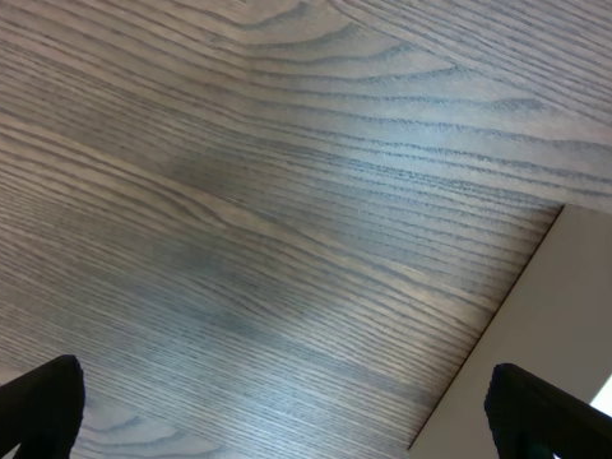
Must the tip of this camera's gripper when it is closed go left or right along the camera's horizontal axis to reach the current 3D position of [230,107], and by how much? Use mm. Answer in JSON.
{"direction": "left", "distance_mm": 40}

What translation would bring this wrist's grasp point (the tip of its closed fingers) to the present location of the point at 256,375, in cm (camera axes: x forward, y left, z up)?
(17.8, 2.8, -6.3)

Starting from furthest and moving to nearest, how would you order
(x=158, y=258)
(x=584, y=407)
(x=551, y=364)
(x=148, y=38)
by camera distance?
(x=158, y=258), (x=148, y=38), (x=551, y=364), (x=584, y=407)

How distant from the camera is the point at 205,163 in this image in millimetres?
247

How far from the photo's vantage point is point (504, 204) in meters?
0.254

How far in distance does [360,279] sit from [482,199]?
3.47 inches

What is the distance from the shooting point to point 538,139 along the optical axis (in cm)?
24.7

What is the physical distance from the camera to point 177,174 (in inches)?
9.75

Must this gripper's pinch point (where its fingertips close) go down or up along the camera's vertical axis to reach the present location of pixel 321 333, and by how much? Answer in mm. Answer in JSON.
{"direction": "down", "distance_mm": 33}

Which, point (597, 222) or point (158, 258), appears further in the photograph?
point (158, 258)

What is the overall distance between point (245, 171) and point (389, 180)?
0.086 meters

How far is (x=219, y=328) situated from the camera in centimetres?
26.6

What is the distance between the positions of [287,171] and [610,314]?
175 millimetres

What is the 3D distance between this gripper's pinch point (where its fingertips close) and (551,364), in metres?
0.170

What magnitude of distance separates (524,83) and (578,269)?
4.26 inches

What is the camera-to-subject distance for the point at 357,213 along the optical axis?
25.4 cm

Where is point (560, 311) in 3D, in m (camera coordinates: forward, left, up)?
(0.217, -0.131, -0.042)

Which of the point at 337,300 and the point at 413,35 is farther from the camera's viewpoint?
the point at 337,300

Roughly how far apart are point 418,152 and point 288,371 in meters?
0.162

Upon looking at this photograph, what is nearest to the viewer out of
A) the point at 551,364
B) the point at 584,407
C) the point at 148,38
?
the point at 584,407

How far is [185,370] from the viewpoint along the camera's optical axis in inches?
10.69

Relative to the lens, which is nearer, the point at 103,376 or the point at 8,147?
the point at 8,147

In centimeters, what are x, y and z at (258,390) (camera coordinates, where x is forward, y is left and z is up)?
(27.5, 3.2, -10.8)

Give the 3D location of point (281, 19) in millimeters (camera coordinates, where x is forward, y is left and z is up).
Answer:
(233, 14, 118)

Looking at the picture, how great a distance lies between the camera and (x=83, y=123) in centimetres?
24.1

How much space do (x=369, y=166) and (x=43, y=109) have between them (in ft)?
0.647

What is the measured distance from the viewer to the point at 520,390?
0.084m
